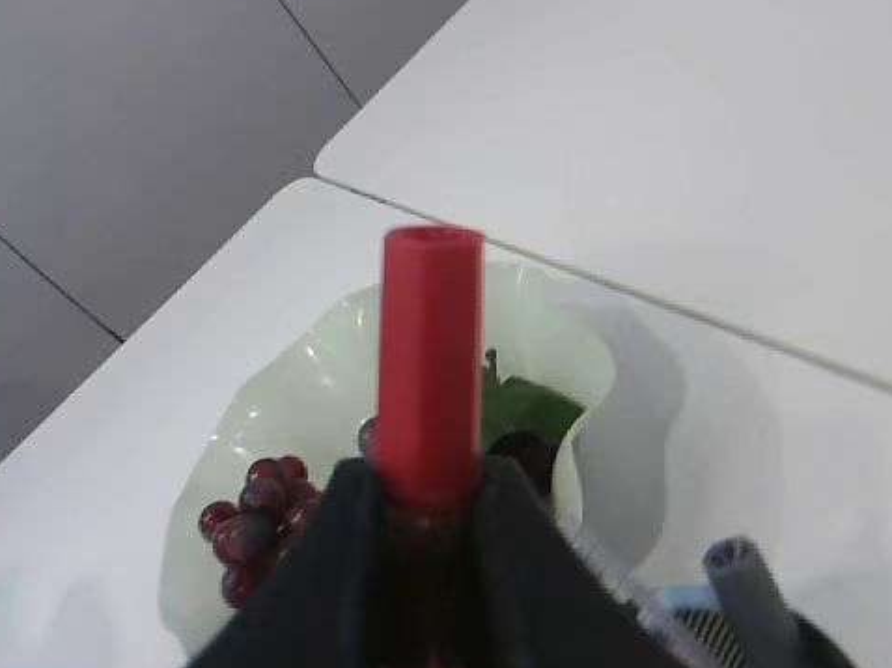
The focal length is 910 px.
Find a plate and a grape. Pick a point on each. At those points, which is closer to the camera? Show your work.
Plate: at (303, 407), depth ~ 48.0 cm
Grape: at (245, 538), depth ~ 35.7 cm
Compare the depths: 35.7 < 48.0
Answer: grape
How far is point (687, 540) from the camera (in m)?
0.347
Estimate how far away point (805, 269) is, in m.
0.405
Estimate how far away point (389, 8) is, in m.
1.164
